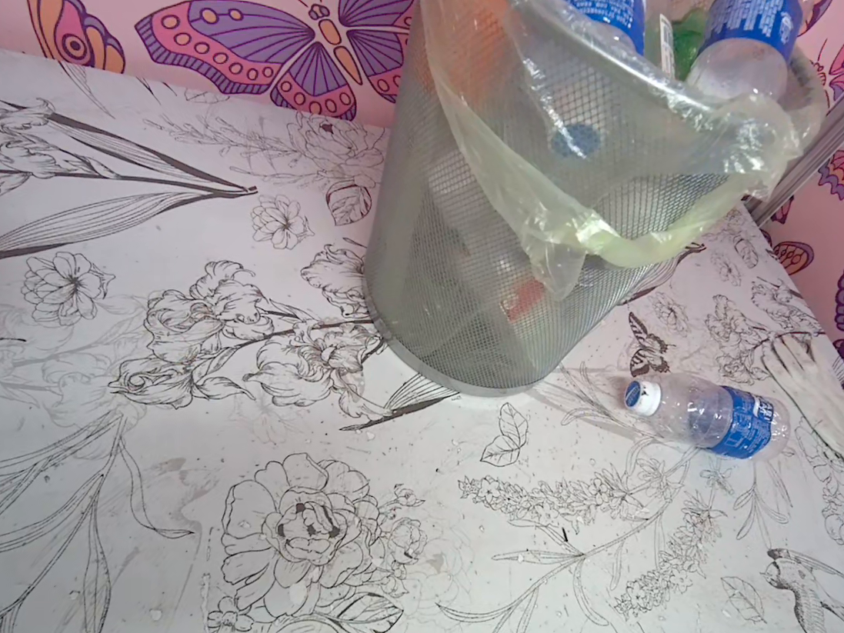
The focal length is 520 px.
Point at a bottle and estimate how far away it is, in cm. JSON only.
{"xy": [696, 412], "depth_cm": 50.4}
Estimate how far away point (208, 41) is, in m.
0.52
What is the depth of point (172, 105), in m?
0.52
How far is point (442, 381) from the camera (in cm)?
45.9
